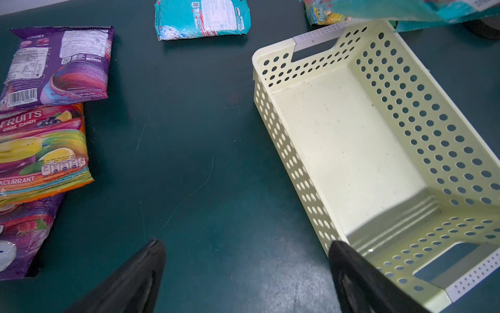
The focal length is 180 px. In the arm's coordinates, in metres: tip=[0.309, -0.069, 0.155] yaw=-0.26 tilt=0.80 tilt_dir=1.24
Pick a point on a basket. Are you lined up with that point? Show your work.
Basket: at (405, 89)
Going straight down, the gripper lands at: (239, 229)
Offset right in the image ~ 0.223 m
Offset up in the image ~ 0.167 m
Image right, in the arm's axes = (cos(yaw), sin(yaw)) = (cos(-0.26), sin(-0.26)) = (0.966, -0.257)
Image up, in the arm's axes = (-sin(yaw), cos(yaw)) = (0.257, 0.966)
Move = offset right * image right + offset up * image up = 0.223 * (0.966, -0.257) + 0.167 * (0.257, 0.966) = (0.258, 0.104) m
Target = tip + move = (0.309, -0.069) + (0.258, 0.104) = (0.567, 0.035) m
Length of the move = sqrt(0.258**2 + 0.104**2) = 0.278 m
Lined up (within 0.02 m)? 0.278 >= 0.02, so no
